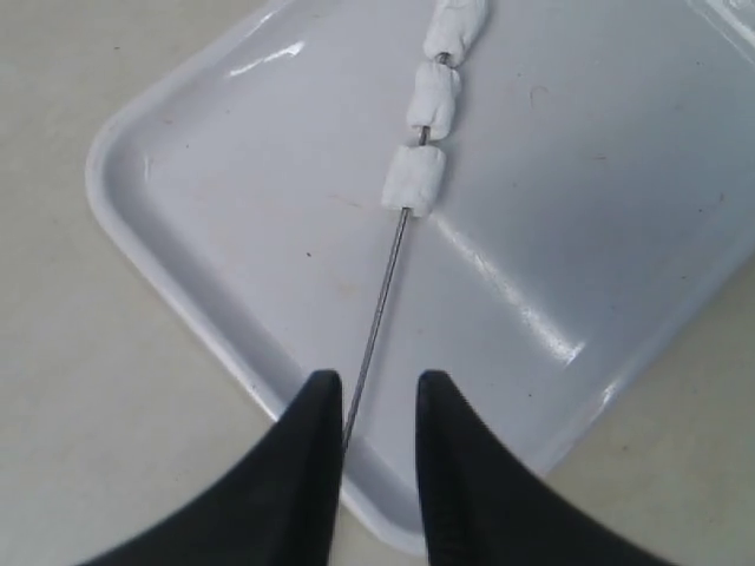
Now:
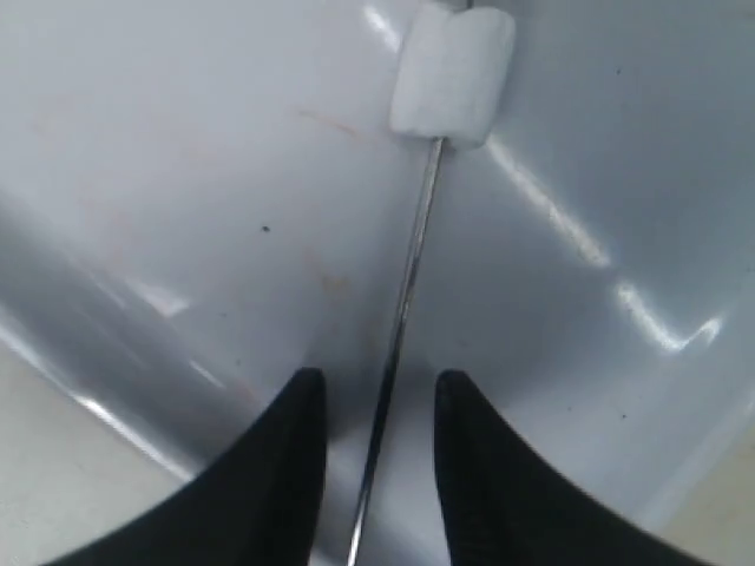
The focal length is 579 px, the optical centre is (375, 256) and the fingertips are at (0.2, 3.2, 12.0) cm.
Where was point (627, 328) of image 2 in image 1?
[526, 337]
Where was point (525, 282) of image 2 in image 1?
[455, 301]
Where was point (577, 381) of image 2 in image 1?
[491, 368]
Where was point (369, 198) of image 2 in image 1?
[363, 243]
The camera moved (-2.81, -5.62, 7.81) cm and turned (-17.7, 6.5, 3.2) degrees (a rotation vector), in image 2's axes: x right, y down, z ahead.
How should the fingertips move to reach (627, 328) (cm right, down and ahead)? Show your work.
Match in image 1: (526, 337)
Lens distortion: small
Without the rotation = (526, 337) rotated by (17.7, -6.5, -3.2) degrees = (457, 150)
Parallax in y = 150 - 328 = -178 px
Pixels from centre = 150 - 256 = -106 px
Depth = (focal length * move down - pixels from centre * move ahead) / parallax = (579 * (-5.62) - (-106) * 7.81) / (-178) = (-3253.98 - (-827.86)) / (-178) = -2426.12 / (-178) = 13.6 cm
Right of the camera = (x - centre x) * depth / focal length = (627 - 375) * 13.6 / 579 = 5.9 cm
Down from the camera = (y - centre y) * depth / focal length = (328 - 256) * 13.6 / 579 = 1.7 cm
Offset = (right, down, depth) - fingertips = (5.9, 1.7, 13.6) - (0.2, 3.2, 12.0) = (5.7, -1.5, 1.6) cm
Is that point where the fingertips would close? no
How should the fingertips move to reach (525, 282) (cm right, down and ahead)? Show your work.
Match in image 1: (455, 301)
Lens distortion: small
Without the rotation = (455, 301) rotated by (17.7, -6.5, -3.2) degrees = (387, 117)
Parallax in y = 117 - 282 = -165 px
Pixels from centre = 117 - 256 = -139 px
Depth = (focal length * move down - pixels from centre * move ahead) / parallax = (579 * (-5.62) - (-139) * 7.81) / (-165) = (-3253.98 - (-1085.59)) / (-165) = -2168.39 / (-165) = 13.1 cm
Right of the camera = (x - centre x) * depth / focal length = (525 - 375) * 13.1 / 579 = 3.4 cm
Down from the camera = (y - centre y) * depth / focal length = (282 - 256) * 13.1 / 579 = 0.6 cm
Offset = (right, down, depth) - fingertips = (3.4, 0.6, 13.1) - (0.2, 3.2, 12.0) = (3.2, -2.6, 1.1) cm
Is that point where the fingertips would close? no
